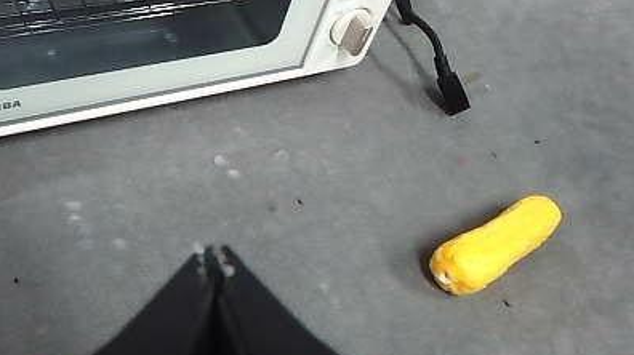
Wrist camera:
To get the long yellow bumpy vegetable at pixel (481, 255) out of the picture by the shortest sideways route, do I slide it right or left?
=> Right
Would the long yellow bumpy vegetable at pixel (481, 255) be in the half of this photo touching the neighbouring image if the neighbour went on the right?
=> Yes
